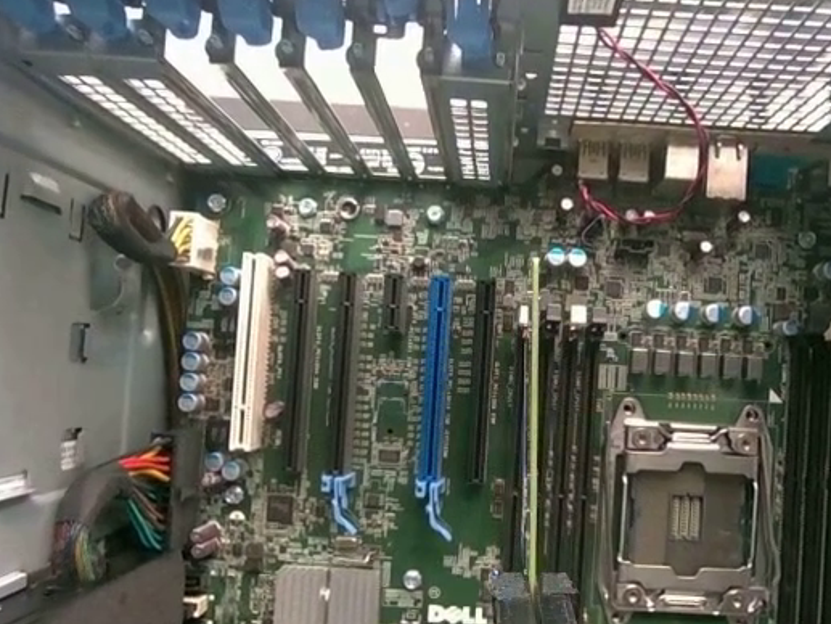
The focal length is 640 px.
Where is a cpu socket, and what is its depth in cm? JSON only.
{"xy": [685, 497], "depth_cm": 28.3}
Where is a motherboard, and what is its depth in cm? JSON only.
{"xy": [370, 340], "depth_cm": 28.7}
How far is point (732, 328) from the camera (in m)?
0.288
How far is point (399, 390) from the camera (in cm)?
28.6
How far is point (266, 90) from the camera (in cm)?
20.1
